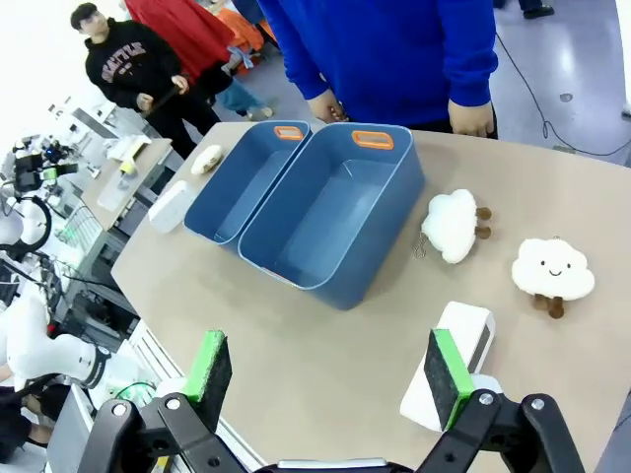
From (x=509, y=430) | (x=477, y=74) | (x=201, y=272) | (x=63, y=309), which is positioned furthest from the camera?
(x=63, y=309)

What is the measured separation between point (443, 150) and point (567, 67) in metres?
1.731

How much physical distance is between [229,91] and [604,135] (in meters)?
2.502

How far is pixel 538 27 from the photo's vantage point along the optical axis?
173.8 cm

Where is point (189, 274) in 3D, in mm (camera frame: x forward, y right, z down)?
(749, -278, 70)

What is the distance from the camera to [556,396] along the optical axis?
0.299m

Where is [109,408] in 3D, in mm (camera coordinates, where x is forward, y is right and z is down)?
(83, -59, 48)

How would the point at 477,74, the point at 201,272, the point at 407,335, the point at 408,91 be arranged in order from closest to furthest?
the point at 407,335 → the point at 477,74 → the point at 408,91 → the point at 201,272

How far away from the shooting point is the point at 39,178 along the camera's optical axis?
64.8 cm

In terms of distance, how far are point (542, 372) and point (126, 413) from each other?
0.396 m

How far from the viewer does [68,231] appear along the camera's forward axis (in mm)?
2175

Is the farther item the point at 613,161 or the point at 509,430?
the point at 613,161

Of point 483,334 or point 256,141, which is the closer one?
point 483,334

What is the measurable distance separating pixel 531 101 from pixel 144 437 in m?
2.008

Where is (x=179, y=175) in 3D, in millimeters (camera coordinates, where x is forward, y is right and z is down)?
(1053, -429, -209)

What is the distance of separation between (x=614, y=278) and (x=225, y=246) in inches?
22.63

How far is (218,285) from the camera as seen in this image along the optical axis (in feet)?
2.222

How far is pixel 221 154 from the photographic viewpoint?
95.0 cm

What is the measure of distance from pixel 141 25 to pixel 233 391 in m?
2.057

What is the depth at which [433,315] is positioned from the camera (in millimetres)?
430

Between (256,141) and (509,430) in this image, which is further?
(256,141)

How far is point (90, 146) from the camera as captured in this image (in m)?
2.877

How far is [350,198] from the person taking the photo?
60.2cm
